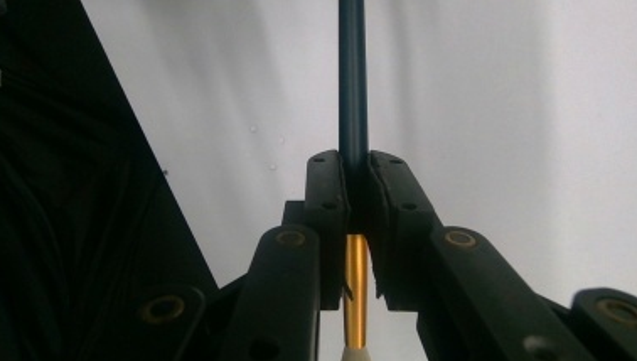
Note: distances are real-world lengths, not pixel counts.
Pixel x=497, y=68 lies at a distance from pixel x=113, y=260 of about 31.5 centimeters.
The camera's distance to pixel x=113, y=260 comes out to 30.7 centimeters.
Between pixel x=4, y=150 and pixel x=580, y=267, the lens is nearest to pixel x=580, y=267.
A string stretched from pixel x=31, y=289 to pixel x=4, y=150 would measure 11.0 centimeters.
Pixel x=235, y=98 appears at a camera distance of 18.7 centimeters.
